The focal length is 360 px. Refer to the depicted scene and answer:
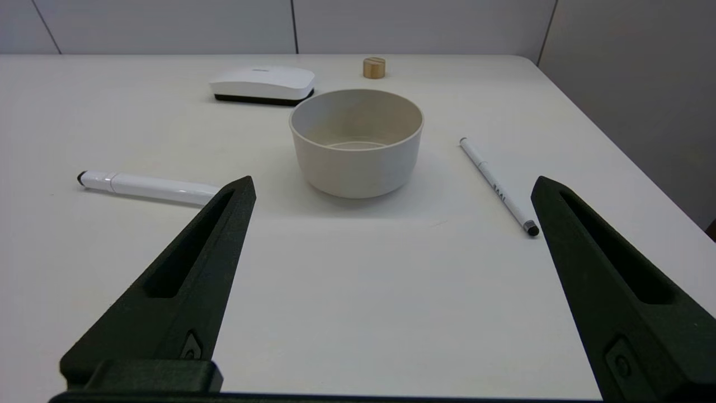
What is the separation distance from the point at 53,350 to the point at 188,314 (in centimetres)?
16.9

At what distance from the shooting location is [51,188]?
0.980ft

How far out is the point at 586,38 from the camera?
56.9 centimetres

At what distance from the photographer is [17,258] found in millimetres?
236

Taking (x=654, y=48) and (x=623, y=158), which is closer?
(x=623, y=158)

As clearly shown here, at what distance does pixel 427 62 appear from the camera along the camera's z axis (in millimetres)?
560

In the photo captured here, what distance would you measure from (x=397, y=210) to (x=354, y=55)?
0.404 meters

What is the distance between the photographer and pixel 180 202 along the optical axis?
28.1 cm

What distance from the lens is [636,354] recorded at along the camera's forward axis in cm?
7.4

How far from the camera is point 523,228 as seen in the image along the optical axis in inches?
10.01

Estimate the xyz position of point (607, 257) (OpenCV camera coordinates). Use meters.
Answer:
(0.063, 0.013, 0.091)

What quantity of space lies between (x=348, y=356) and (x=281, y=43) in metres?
0.540

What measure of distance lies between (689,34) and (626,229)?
52.2 cm

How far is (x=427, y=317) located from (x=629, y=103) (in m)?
0.657

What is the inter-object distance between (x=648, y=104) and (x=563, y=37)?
0.209m

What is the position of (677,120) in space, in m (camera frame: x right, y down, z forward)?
(0.564, -0.150, 0.637)

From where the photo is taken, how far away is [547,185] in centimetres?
11.5

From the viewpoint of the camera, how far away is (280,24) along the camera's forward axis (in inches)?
22.29

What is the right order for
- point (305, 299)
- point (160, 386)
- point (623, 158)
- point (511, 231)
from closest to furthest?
point (160, 386) → point (305, 299) → point (511, 231) → point (623, 158)

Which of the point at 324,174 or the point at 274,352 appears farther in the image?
the point at 324,174

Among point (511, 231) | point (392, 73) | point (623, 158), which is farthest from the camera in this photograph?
point (392, 73)

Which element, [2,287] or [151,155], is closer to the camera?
[2,287]

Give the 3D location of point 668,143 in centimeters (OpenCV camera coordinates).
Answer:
(57.4, -11.4, 66.4)
